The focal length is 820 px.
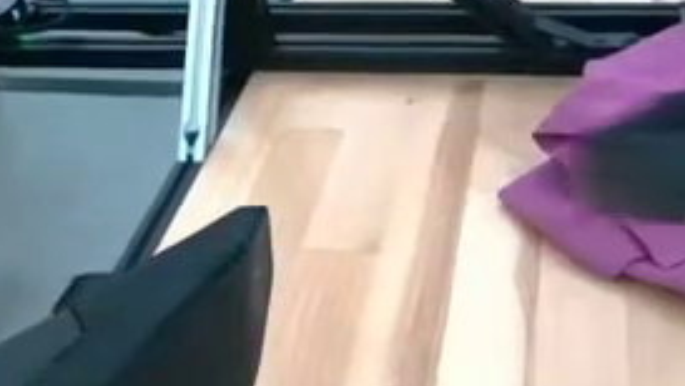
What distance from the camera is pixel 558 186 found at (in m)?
0.472

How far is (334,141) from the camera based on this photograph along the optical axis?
566mm

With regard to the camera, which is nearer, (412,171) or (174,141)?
(412,171)

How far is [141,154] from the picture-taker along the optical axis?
1.946ft

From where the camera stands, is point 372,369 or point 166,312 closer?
point 166,312

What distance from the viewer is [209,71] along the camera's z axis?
0.579 meters

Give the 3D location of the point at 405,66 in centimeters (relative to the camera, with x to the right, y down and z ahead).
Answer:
(4.8, -9.7, 60.9)

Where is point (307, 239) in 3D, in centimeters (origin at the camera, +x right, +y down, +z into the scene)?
(-2.0, 2.7, 50.1)

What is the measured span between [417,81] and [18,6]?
0.352m

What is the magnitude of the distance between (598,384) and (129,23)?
1.603ft

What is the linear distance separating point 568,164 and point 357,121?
169 millimetres

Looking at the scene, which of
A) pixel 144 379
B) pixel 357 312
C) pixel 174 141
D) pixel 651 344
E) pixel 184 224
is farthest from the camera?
pixel 174 141

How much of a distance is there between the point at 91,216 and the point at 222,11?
0.553 ft

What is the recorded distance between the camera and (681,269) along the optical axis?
41.7cm

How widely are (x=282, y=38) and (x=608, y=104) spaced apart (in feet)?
0.937

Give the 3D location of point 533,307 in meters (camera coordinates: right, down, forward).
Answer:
(0.103, 0.060, 0.436)

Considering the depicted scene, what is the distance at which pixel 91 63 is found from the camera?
0.683m

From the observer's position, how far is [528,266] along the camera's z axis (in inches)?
17.95

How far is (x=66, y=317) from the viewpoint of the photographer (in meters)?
0.077

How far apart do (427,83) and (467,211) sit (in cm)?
13.8

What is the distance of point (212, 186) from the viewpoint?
1.804 feet

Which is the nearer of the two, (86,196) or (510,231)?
(510,231)

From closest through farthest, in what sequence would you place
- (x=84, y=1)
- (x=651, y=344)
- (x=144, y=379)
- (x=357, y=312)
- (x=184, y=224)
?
(x=144, y=379) → (x=651, y=344) → (x=357, y=312) → (x=184, y=224) → (x=84, y=1)
